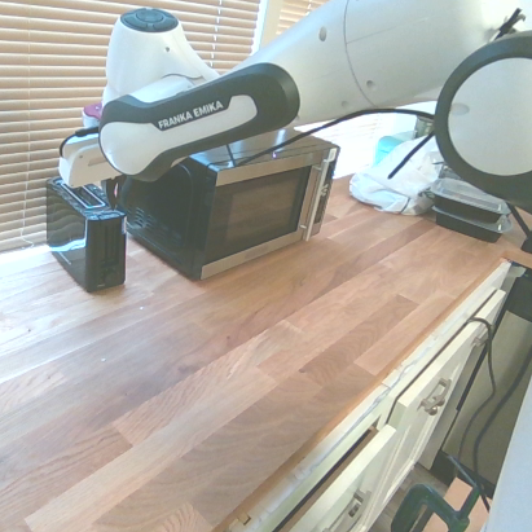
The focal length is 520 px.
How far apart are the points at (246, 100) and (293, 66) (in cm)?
4.9
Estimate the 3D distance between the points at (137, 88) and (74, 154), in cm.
13.3
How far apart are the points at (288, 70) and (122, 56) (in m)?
0.248
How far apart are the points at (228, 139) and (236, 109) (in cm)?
3.2
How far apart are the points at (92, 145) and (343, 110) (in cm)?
37.0
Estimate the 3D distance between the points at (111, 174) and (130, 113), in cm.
23.8
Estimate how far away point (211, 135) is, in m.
0.501
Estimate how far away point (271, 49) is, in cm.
45.7
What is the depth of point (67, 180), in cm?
72.7
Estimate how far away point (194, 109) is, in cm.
49.3
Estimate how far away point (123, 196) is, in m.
0.873
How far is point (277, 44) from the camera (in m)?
0.456
